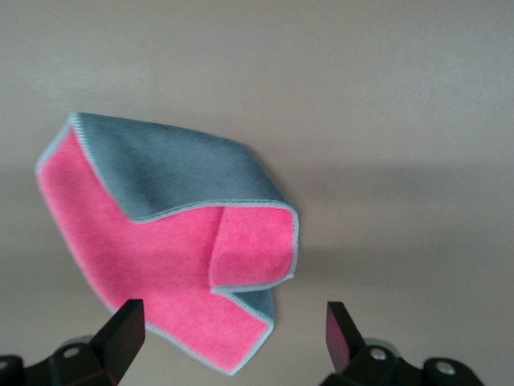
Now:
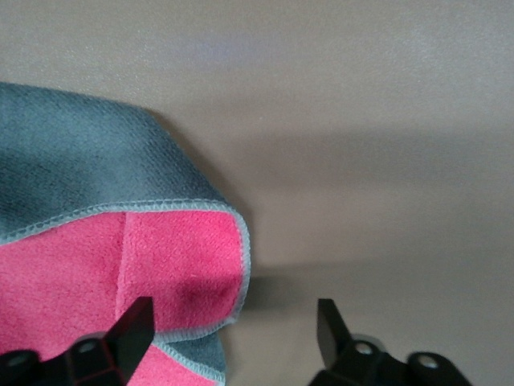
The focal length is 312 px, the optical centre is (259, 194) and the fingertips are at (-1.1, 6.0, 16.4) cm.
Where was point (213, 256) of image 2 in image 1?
[275, 238]
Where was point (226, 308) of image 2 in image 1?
[281, 273]
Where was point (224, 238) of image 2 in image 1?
[282, 227]
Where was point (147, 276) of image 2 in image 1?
[234, 248]
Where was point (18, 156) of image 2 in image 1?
[161, 168]
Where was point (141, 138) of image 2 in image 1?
[243, 162]
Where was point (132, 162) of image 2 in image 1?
[236, 176]
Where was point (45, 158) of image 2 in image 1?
[177, 170]
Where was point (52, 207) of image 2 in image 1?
[175, 201]
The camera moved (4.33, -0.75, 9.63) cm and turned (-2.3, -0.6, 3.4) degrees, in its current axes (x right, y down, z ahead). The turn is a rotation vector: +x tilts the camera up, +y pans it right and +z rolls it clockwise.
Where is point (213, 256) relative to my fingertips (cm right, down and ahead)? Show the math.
Match in image 1: (275, 238)
Lens distortion: small
Corrected for the turn = (275, 238) rotated by (2.3, 0.6, -3.4) degrees = (280, 224)
Disparity in x = 280 - 213 = 67 px
Pixels from centre = 280 - 259 = 21 px
Depth = (focal length * move right - pixels from centre * move ahead) / disparity = (312 * 4.33 - 21 * 9.63) / 67 = (1350.96 - 202.23) / 67 = 1148.73 / 67 = 17.1 cm
Right of the camera = (x - centre x) * depth / focal length = (213 - 259) * 17.1 / 312 = -2.5 cm
Down from the camera = (y - centre y) * depth / focal length = (256 - 194) * 17.1 / 312 = 3.4 cm
Offset = (right, down, depth) - fingertips = (-2.5, 3.4, 17.1) - (-1.1, 6.0, 16.4) = (-1.4, -2.6, 0.7) cm
Between the fingers? no
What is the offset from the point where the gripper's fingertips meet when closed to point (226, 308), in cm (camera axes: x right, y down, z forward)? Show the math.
Match in image 1: (281, 273)
Lens distortion: small
Corrected for the turn = (281, 273) rotated by (2.3, 0.6, -3.4) degrees = (288, 258)
Disparity in x = 288 - 226 = 62 px
Pixels from centre = 288 - 259 = 29 px
Depth = (focal length * move right - pixels from centre * move ahead) / disparity = (312 * 4.33 - 29 * 9.63) / 62 = (1350.96 - 279.27) / 62 = 1071.69 / 62 = 17.3 cm
Right of the camera = (x - centre x) * depth / focal length = (226 - 259) * 17.3 / 312 = -1.8 cm
Down from the camera = (y - centre y) * depth / focal length = (308 - 194) * 17.3 / 312 = 6.3 cm
Offset = (right, down, depth) - fingertips = (-1.8, 6.3, 17.3) - (-1.1, 6.0, 16.4) = (-0.7, 0.3, 0.9) cm
Between the fingers? maybe
